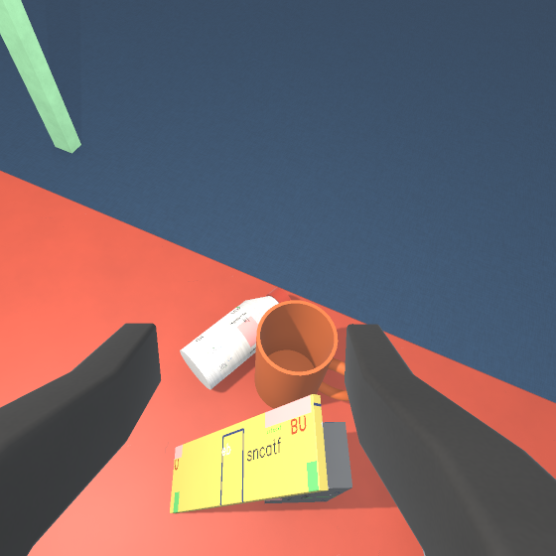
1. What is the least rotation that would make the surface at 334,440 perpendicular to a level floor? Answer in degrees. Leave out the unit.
90
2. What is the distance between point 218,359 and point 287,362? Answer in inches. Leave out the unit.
3
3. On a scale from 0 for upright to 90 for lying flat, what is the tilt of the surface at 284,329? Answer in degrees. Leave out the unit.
0
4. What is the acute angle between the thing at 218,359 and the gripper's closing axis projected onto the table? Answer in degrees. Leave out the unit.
44
